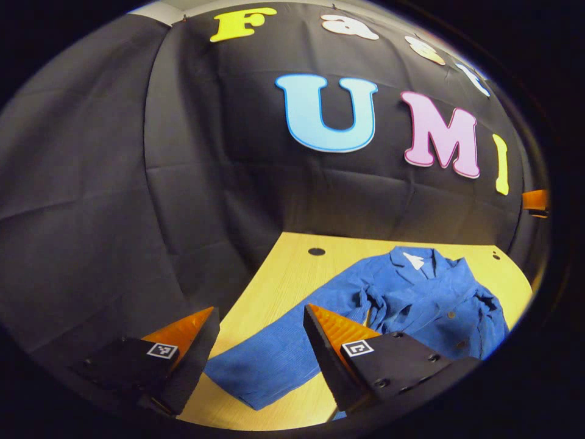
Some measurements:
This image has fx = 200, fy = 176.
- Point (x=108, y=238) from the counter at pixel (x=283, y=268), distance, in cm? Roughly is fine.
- around 52 centimetres
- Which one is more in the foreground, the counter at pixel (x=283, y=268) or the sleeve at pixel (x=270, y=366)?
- the sleeve
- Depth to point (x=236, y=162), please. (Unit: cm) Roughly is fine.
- around 65 centimetres
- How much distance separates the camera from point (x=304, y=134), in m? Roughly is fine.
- around 0.57 metres
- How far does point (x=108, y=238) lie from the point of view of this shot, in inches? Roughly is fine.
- around 15 inches
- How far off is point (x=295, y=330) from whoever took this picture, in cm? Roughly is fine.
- around 28 centimetres
